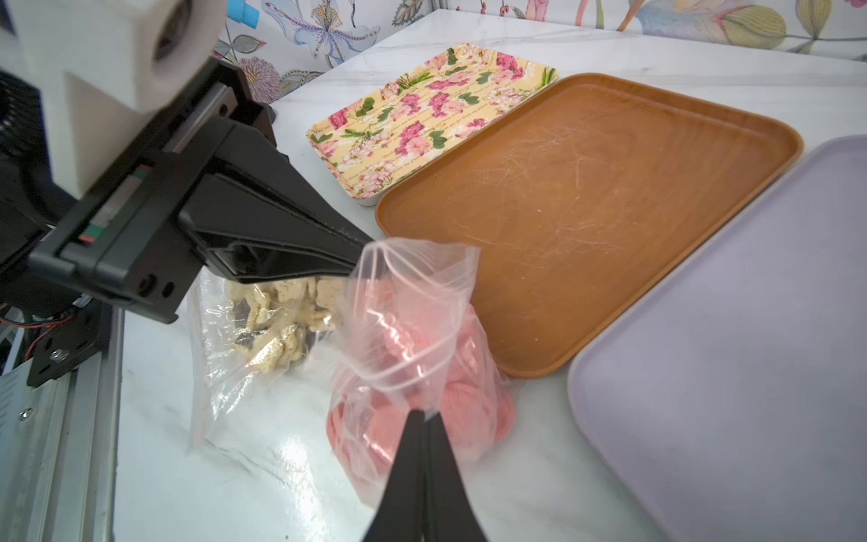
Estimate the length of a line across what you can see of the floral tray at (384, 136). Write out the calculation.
Real size: about 29.8 cm
Edges: (332, 173), (505, 54)
Size in pixels = sqrt((505 - 332)^2 + (173 - 54)^2) = 210 px
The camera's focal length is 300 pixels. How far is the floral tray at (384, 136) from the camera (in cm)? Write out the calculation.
Depth = focal length * real size / size in pixels = 300 * 29.8 / 210 = 42.6 cm
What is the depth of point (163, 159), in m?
0.106
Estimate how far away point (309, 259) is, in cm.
14.4
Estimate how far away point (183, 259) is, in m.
0.110
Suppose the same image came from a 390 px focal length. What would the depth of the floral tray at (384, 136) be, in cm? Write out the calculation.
Depth = focal length * real size / size in pixels = 390 * 29.8 / 210 = 55.3 cm
